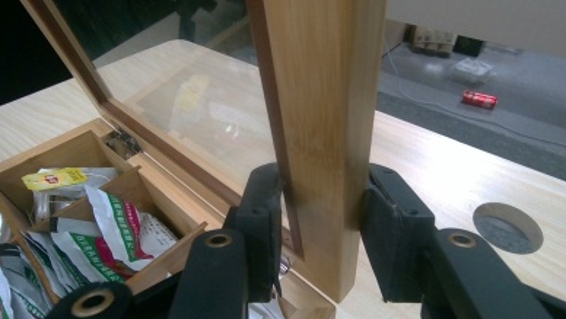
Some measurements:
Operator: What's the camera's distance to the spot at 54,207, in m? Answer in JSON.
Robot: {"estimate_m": 0.203}
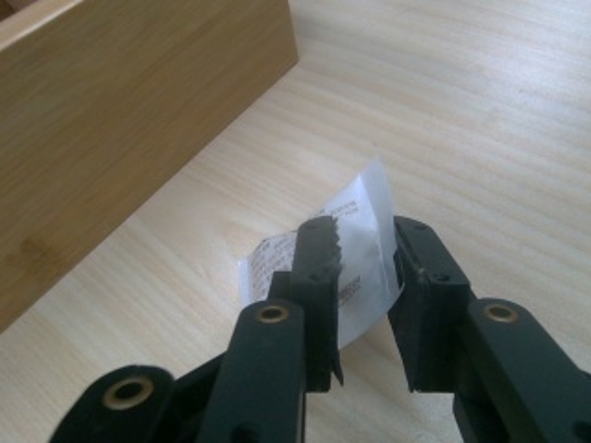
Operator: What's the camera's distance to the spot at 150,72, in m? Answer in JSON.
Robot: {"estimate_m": 0.147}
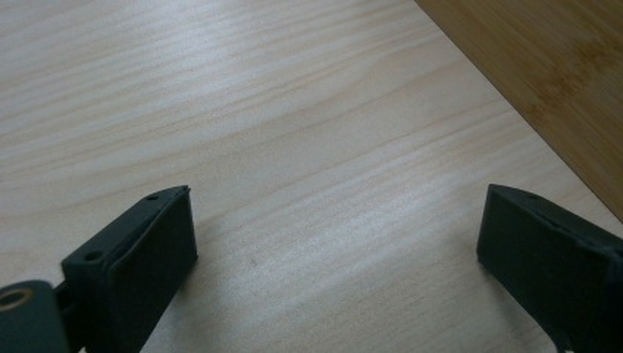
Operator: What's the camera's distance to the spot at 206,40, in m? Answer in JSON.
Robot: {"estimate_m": 0.145}
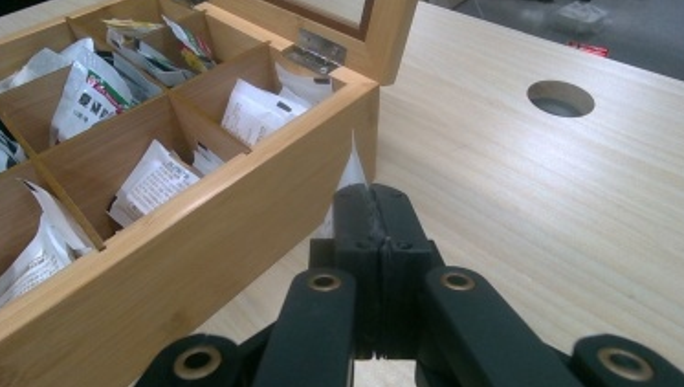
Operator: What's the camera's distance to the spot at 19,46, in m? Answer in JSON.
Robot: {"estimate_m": 0.257}
